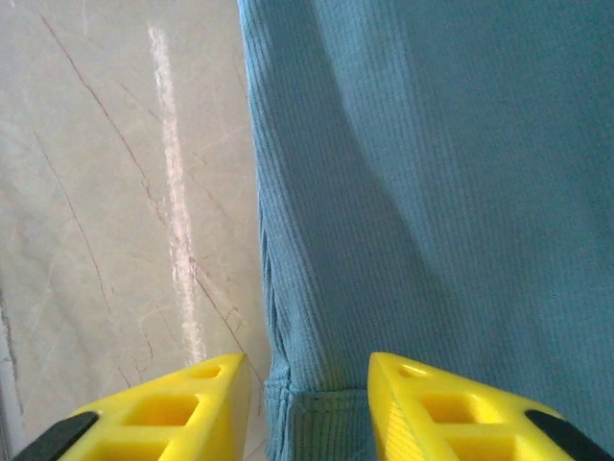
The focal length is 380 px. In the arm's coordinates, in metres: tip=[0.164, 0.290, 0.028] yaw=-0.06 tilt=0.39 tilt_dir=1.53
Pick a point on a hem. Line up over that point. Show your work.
Hem: at (318, 413)
Going straight down, the gripper lands at: (308, 364)
Offset right in the image ≈ 0.002 m
Offset up in the image ≈ -0.013 m
Image right, in the arm's axes = (cos(yaw), sin(yaw)) = (cos(-0.06), sin(-0.06)) = (0.998, -0.060)
Image up, in the arm's axes = (-sin(yaw), cos(yaw)) = (0.060, 0.998)
Move = offset right × image right + offset up × image up = 0.002 × (0.998, -0.060) + (-0.013) × (0.060, 0.998) = (0.001, -0.013) m
New position = tip + move = (0.164, 0.290) + (0.001, -0.013) = (0.165, 0.277) m
Distance to move = √(0.001² + (-0.013)²) = 0.013 m
Lined up already (within 0.02 m)? 0.013 < 0.02, so yes
